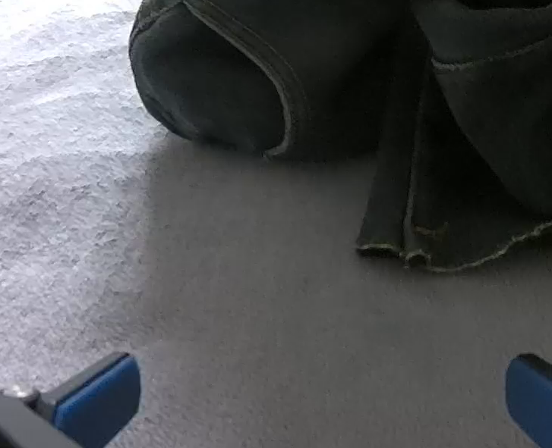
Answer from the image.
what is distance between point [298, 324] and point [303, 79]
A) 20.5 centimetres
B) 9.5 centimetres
B
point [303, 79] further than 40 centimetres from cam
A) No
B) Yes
A
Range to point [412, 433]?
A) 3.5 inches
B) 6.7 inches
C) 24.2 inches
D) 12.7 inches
B
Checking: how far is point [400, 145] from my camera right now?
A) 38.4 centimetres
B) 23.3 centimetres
B
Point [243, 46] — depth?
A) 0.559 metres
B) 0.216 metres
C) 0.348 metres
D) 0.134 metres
B
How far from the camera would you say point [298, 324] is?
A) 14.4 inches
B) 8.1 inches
B
